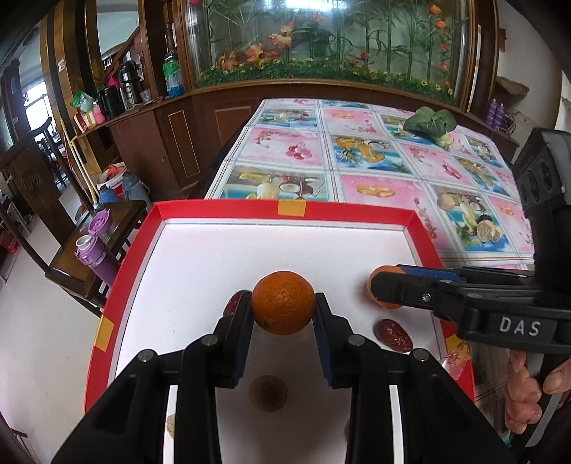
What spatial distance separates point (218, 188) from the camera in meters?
0.249

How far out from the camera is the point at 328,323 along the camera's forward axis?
3.44 inches

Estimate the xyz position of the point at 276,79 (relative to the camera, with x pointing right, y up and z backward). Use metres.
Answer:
(-0.038, 0.886, -0.971)

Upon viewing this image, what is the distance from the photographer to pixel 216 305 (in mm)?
152

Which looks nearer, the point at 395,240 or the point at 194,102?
the point at 395,240

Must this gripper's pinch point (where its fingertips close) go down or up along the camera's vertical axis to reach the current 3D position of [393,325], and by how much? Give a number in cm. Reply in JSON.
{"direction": "down", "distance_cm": 2.3}

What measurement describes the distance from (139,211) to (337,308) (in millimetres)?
791

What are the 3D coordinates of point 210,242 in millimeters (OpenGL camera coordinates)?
(-66, -1, -192)

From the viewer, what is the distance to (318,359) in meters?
0.128

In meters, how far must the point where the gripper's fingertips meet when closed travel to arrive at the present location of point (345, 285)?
0.060

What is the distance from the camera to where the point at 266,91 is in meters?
1.012

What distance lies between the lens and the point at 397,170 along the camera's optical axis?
29.3 centimetres

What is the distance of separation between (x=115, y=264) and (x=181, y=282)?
359 millimetres

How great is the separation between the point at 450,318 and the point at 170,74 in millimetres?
1461

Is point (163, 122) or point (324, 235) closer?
point (324, 235)

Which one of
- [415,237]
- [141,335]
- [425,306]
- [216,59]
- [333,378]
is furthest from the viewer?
[216,59]

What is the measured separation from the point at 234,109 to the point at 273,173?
3.634ft

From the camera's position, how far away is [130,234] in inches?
28.28

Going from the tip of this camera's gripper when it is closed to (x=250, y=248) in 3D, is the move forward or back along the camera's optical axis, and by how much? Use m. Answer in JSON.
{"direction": "forward", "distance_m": 0.058}

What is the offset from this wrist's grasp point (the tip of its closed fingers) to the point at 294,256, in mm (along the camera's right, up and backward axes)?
(10, 22, -53)

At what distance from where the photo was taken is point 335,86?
961 millimetres

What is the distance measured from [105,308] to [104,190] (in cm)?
149.6

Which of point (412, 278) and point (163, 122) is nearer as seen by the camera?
point (412, 278)

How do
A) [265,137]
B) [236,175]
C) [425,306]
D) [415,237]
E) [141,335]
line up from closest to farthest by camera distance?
[425,306], [141,335], [415,237], [236,175], [265,137]

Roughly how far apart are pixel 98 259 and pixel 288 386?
43.1 cm

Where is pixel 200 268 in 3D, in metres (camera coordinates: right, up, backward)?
(-0.069, -0.023, -0.173)

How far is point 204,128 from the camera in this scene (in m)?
1.211
